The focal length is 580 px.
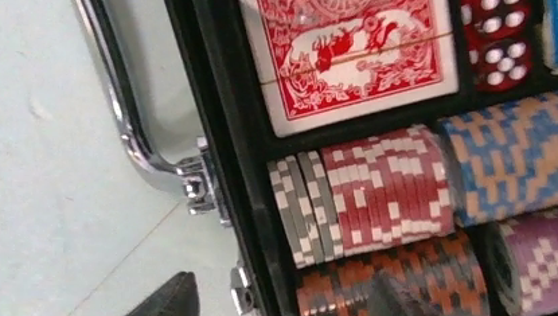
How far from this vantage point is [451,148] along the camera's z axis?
19.3cm

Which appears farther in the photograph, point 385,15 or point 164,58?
point 164,58

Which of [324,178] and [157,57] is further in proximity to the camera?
[157,57]

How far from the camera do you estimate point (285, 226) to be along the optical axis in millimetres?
194

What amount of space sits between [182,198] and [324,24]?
0.091 metres

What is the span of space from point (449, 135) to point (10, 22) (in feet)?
0.523

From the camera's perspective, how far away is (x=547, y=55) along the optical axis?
0.650 feet

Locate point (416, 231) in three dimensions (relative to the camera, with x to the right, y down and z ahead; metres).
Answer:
(0.047, 0.025, 0.196)

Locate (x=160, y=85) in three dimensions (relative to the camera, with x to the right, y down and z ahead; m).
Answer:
(-0.044, -0.027, 0.221)

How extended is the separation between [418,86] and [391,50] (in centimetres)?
1.6

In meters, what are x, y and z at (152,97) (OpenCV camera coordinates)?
(-0.048, -0.022, 0.222)

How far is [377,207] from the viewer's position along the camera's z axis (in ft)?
0.623

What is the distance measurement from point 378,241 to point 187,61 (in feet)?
0.283

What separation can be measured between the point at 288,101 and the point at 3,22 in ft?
0.350

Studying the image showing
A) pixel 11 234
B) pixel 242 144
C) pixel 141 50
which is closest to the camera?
pixel 242 144

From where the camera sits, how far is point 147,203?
23.5 cm

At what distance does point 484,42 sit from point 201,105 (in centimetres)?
9.7

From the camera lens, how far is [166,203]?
0.774 ft

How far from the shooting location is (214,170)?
0.196 metres

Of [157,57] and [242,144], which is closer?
[242,144]

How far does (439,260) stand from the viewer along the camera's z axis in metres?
0.207

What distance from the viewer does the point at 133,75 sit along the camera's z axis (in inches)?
8.61

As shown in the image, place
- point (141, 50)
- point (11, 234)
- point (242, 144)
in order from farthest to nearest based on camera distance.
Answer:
point (11, 234) > point (141, 50) > point (242, 144)
